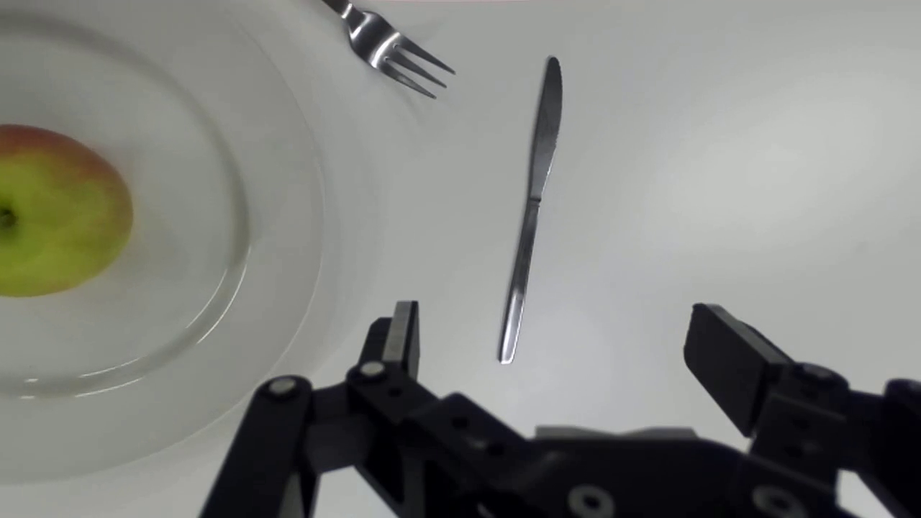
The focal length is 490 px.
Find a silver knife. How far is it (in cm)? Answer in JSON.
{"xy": [533, 201], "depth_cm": 33.5}
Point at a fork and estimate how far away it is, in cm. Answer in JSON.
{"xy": [382, 47], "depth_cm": 27.6}
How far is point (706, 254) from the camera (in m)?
0.398
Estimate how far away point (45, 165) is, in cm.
18.2
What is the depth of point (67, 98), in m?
0.228
